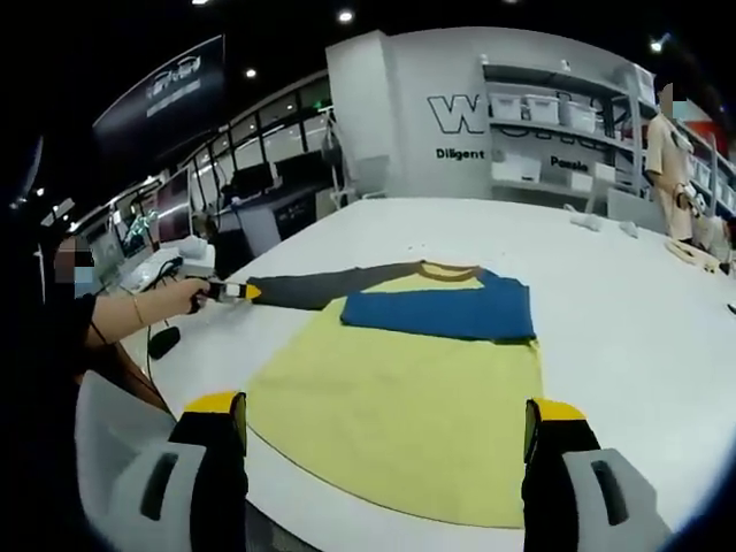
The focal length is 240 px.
The estimated depth of point (277, 224) from the camera is 6.9 feet.
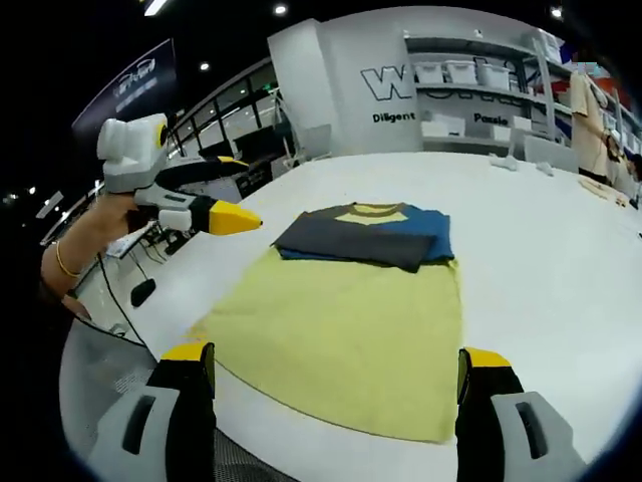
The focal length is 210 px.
The estimated depth of point (181, 257) from the camera is 1.7 feet.
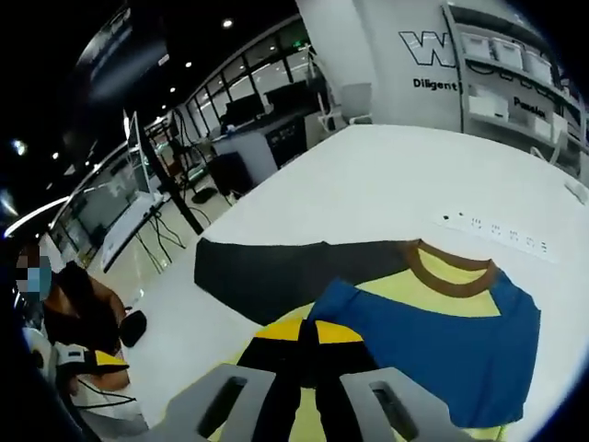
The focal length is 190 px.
The estimated depth of point (352, 97) from the camera is 5.4 feet.
